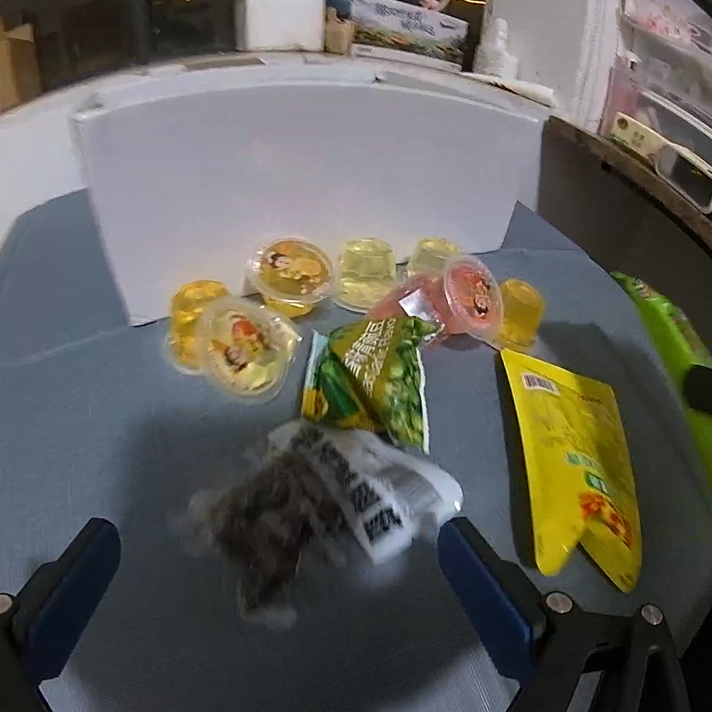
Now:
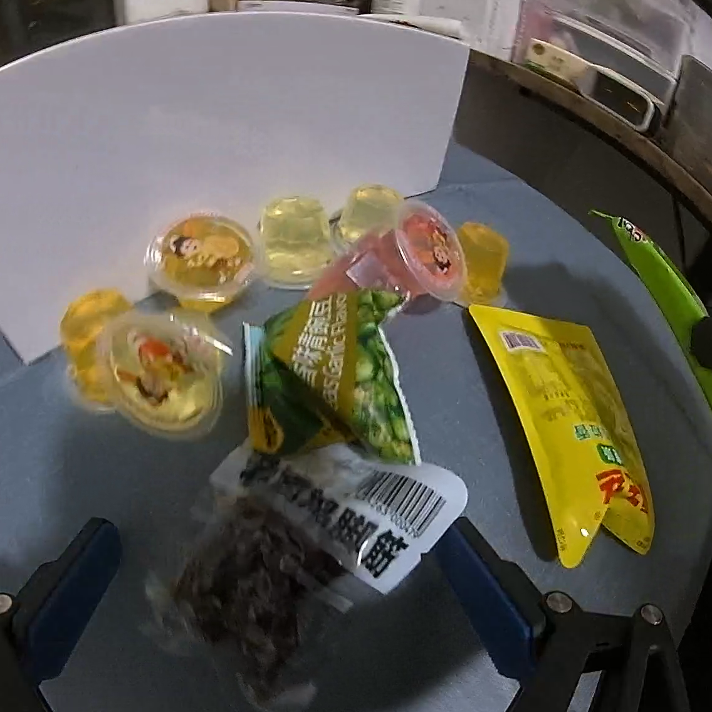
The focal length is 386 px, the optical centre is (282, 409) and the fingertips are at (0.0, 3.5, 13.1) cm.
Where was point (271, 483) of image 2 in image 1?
[312, 449]
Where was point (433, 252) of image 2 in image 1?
[474, 298]
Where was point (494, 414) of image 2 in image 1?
[504, 440]
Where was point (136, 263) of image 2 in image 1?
[238, 266]
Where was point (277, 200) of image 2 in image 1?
[357, 239]
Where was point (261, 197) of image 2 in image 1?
[345, 233]
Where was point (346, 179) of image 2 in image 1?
[417, 230]
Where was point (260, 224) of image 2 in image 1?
[341, 256]
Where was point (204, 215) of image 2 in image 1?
[298, 240]
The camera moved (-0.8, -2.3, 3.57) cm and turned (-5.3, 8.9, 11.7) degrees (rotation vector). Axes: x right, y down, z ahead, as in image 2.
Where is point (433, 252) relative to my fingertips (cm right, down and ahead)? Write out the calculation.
Same point in image 1: (474, 298)
Lens distortion: too large to triangulate
Estimated depth ≈ 14.3 cm
Right of the camera ≈ 6.3 cm
Down from the camera ≈ -6.5 cm
Offset = (right, down, depth) - fingertips = (6.3, -6.5, 14.3) - (0.0, 3.5, 13.1) = (6.3, -10.0, 1.2) cm
Between the fingers? no
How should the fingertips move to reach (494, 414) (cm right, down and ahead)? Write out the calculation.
Same point in image 1: (504, 440)
Lens distortion: too large to triangulate
Estimated depth ≈ 14.0 cm
Right of the camera ≈ 8.6 cm
Down from the camera ≈ 0.2 cm
Offset = (right, down, depth) - fingertips = (8.6, 0.2, 14.0) - (0.0, 3.5, 13.1) = (8.6, -3.3, 0.9) cm
Between the fingers? no
